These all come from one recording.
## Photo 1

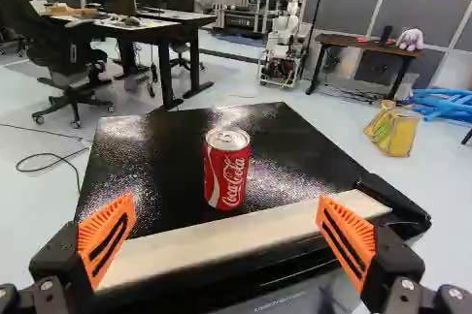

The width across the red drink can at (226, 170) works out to six centimetres.
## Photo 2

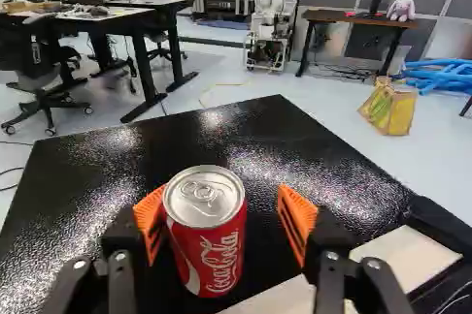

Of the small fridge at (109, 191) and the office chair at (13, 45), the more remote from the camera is the office chair.
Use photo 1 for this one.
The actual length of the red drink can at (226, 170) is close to eleven centimetres.
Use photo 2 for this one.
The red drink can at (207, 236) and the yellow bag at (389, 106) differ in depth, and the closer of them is the red drink can.
